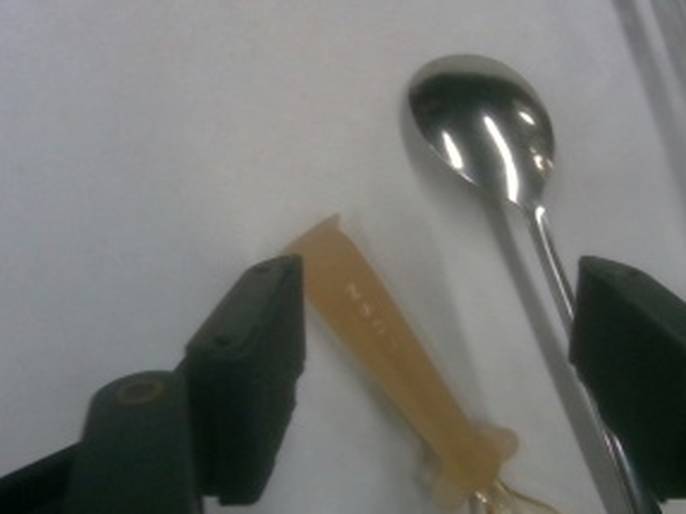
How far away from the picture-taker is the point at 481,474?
0.424 feet

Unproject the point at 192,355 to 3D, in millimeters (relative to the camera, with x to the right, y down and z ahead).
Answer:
(-19, 12, 68)

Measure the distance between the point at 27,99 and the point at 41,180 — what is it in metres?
0.02

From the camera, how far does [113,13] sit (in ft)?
0.49

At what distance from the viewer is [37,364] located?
13.7 centimetres

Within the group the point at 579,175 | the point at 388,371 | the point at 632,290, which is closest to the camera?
the point at 632,290

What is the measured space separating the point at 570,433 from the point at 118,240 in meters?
0.14

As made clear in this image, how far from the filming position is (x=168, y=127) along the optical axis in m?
0.15

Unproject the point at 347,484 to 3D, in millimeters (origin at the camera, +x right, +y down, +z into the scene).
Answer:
(2, 60, 138)

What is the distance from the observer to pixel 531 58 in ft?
0.51

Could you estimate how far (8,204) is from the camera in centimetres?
14.1

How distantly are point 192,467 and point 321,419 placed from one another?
0.09m

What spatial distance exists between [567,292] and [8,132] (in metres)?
0.16

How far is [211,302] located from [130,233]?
2.8cm

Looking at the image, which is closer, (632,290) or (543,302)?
(632,290)

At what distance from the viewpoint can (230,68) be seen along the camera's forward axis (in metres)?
0.15

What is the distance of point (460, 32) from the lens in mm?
155

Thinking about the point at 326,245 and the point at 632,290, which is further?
the point at 326,245

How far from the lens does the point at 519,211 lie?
0.490ft

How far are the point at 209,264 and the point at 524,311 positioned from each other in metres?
0.09

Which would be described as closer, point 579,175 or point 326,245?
point 326,245

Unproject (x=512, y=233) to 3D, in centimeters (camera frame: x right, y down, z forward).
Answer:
(5.0, -0.7, 14.8)

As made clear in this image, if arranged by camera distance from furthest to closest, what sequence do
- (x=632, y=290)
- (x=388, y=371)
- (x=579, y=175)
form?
1. (x=579, y=175)
2. (x=388, y=371)
3. (x=632, y=290)
